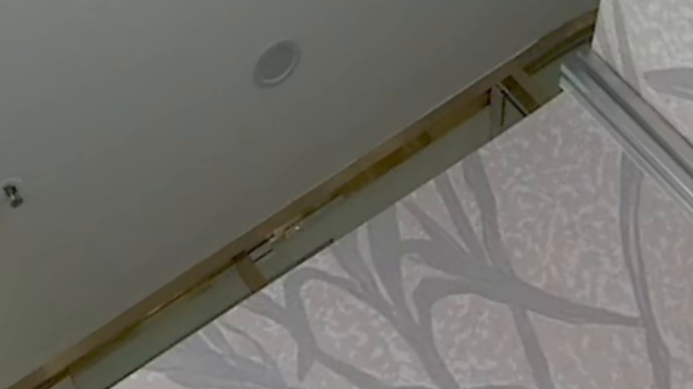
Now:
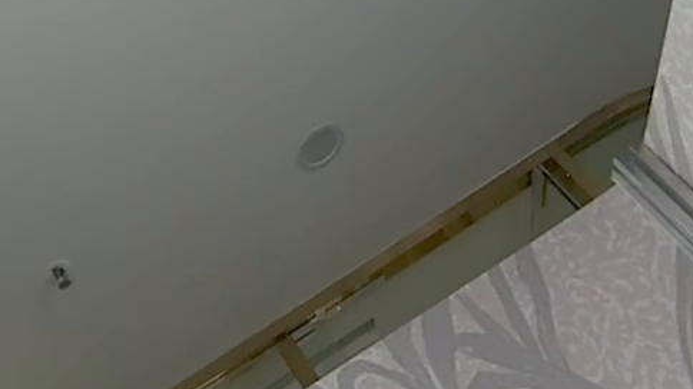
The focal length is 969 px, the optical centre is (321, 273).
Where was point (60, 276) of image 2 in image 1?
[12, 195]
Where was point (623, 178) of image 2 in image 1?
[571, 84]
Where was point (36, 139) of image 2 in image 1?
out of view
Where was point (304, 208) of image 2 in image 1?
[261, 125]
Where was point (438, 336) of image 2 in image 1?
[384, 243]
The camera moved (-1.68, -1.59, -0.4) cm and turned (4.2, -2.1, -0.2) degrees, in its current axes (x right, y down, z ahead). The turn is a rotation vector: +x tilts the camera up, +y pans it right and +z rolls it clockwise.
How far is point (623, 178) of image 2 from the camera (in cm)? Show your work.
Same point in image 1: (571, 84)
Lens distortion: small, but non-square pixels can throw off triangulation
Estimated depth ≈ 95.1 cm
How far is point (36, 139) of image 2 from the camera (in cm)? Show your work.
Same point in image 1: out of view, so can't triangulate
Estimated depth ≈ 196.6 cm
